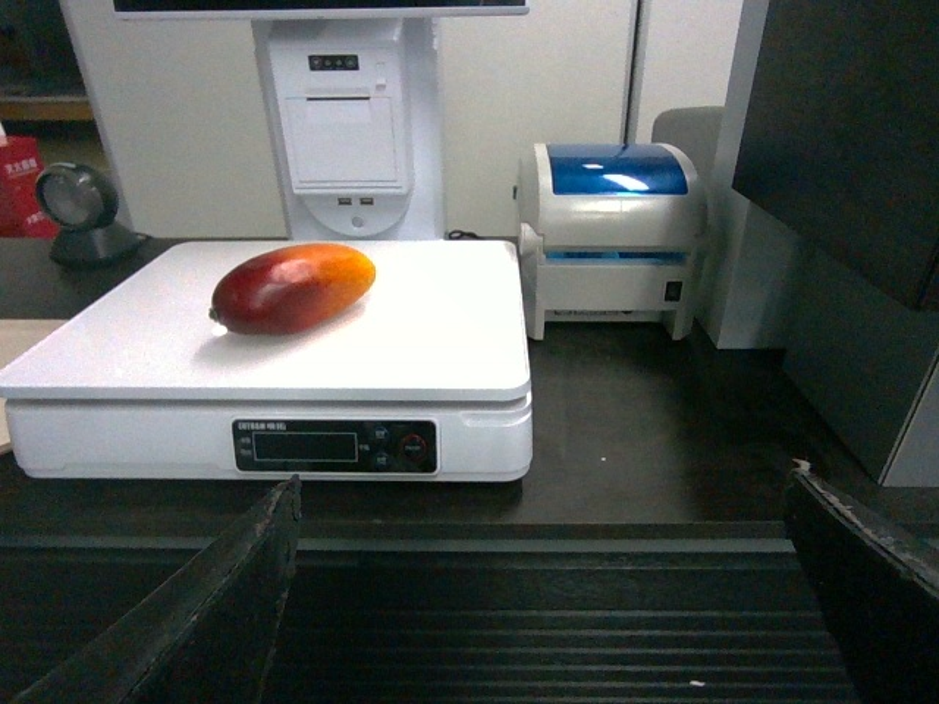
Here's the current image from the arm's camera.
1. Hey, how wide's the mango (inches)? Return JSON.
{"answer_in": 2.3}
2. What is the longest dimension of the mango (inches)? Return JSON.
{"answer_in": 4.8}
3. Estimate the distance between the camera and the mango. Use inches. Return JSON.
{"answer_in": 15.8}
